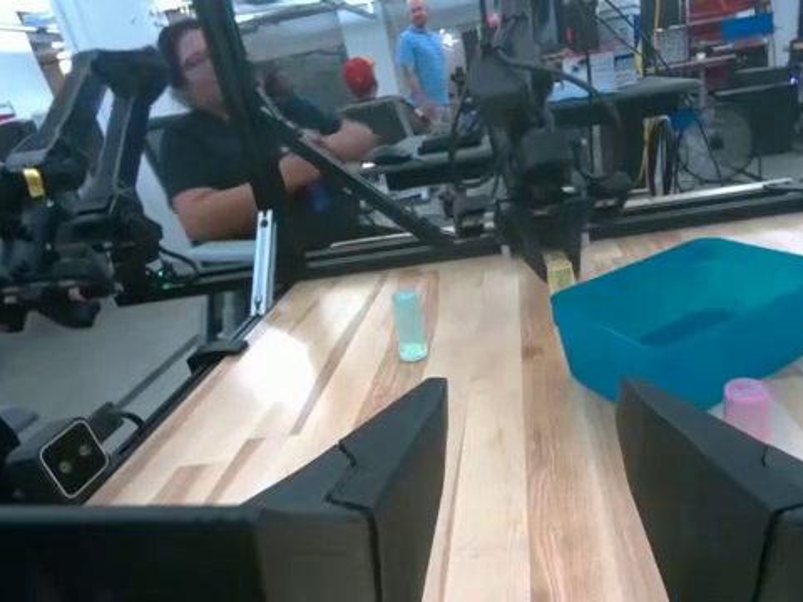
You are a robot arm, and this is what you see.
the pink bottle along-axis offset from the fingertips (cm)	14.9
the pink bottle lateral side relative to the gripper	right
